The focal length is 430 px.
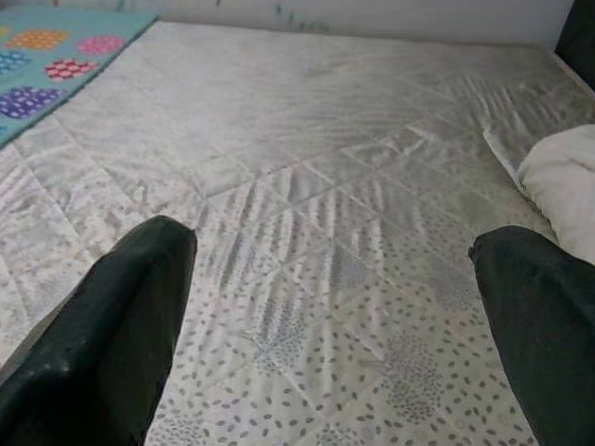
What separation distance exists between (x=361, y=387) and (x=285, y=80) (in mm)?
800

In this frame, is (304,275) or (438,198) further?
(438,198)

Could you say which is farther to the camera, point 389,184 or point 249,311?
point 389,184

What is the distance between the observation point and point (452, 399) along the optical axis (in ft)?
1.524

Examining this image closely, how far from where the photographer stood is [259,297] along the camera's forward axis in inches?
21.94

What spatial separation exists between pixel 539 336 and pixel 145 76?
1.121 metres

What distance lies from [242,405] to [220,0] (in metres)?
1.245

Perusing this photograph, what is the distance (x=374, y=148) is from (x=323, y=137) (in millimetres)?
104

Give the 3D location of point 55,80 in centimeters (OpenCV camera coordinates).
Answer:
(-56.6, -33.4, 101.2)

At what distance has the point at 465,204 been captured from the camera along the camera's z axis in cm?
72.9

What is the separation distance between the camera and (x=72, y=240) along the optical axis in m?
0.629

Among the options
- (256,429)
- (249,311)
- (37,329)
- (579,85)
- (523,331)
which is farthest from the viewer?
(579,85)

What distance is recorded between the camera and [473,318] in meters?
0.549

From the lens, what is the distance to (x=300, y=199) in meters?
0.715

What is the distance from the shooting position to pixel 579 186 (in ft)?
1.989

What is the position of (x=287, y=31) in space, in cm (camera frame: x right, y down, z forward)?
(-3.1, -60.0, 135.2)

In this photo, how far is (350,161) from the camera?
2.641ft

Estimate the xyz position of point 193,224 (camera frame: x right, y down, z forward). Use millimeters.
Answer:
(-157, 3, 657)

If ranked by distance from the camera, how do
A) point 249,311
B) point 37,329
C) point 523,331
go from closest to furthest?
point 37,329 → point 523,331 → point 249,311

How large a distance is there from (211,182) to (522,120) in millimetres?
705

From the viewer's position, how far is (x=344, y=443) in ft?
1.400

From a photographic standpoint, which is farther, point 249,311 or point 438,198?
point 438,198

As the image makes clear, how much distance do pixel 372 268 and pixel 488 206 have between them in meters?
0.268
